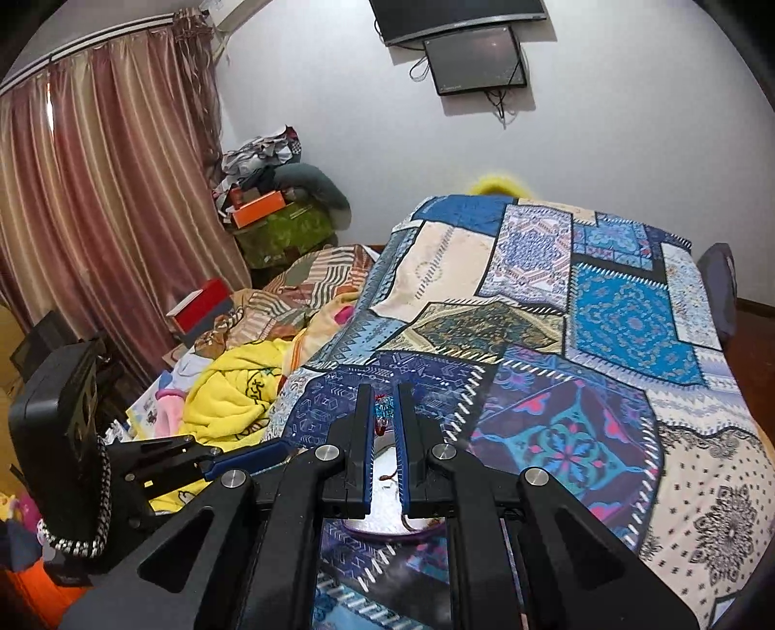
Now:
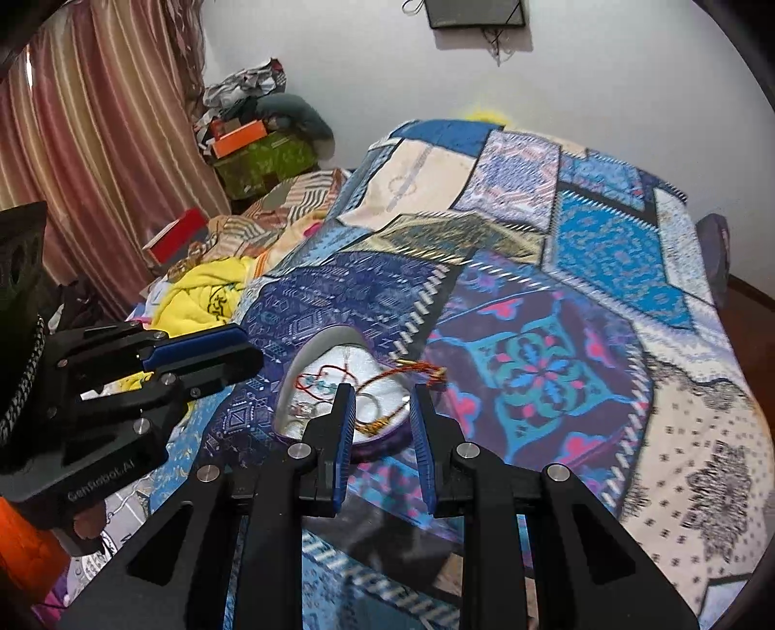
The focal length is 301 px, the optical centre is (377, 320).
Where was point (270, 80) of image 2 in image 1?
[286, 149]
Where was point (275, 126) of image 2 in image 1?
[293, 196]
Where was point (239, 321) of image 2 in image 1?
[286, 415]
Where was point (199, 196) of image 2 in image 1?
[219, 263]
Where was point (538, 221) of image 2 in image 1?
[557, 299]
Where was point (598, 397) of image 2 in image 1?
[615, 471]
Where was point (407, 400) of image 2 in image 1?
hidden
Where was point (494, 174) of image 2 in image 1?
[513, 253]
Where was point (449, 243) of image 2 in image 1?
[482, 340]
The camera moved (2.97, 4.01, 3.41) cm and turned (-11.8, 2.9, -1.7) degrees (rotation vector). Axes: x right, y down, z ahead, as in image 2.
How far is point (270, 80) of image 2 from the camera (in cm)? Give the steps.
Match in image 1: (286, 149)
Lens distortion: too large to triangulate
Depth ≈ 113.9 cm
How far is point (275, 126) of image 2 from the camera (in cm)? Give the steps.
Match in image 1: (293, 196)
Lens distortion: too large to triangulate
Depth ≈ 125.2 cm
